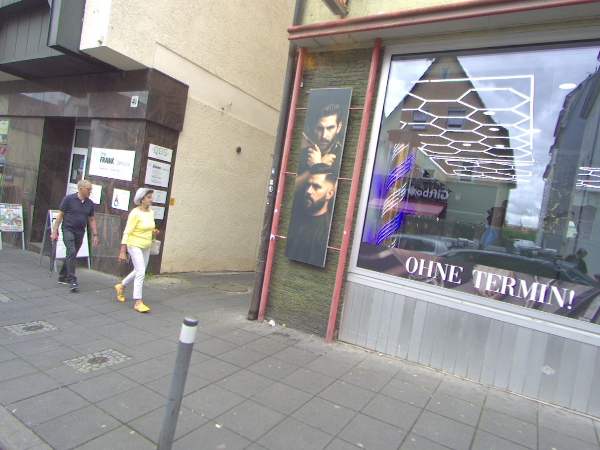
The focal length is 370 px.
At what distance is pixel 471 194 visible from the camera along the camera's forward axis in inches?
473

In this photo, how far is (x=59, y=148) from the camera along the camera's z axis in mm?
9105

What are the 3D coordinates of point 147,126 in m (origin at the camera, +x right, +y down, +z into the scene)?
(-2.75, -1.70, 6.80)

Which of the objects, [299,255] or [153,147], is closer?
[299,255]

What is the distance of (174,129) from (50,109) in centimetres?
350

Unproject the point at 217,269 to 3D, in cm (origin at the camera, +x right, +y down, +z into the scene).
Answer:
(-194, 101, 878)

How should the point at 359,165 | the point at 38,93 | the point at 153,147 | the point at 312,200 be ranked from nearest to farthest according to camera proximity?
the point at 359,165, the point at 312,200, the point at 153,147, the point at 38,93

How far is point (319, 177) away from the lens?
4603mm

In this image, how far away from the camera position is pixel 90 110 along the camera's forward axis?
7.61m

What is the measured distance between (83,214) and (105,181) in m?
1.46

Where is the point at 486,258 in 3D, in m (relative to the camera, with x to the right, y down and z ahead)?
(2.00, 0.34, 3.91)

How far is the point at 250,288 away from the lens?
24.2ft

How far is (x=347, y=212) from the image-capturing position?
14.6 feet

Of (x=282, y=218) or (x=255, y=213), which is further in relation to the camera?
(x=255, y=213)

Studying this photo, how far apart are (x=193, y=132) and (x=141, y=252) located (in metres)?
3.29

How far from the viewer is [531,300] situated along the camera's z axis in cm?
344

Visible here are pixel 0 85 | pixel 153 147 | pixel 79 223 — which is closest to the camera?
pixel 79 223

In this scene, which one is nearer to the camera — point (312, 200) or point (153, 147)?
point (312, 200)

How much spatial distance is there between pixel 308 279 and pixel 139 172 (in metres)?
4.00

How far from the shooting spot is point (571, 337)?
10.7ft

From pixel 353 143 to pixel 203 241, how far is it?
4.90 m

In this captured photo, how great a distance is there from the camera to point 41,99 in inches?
344

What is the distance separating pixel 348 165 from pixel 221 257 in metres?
5.22
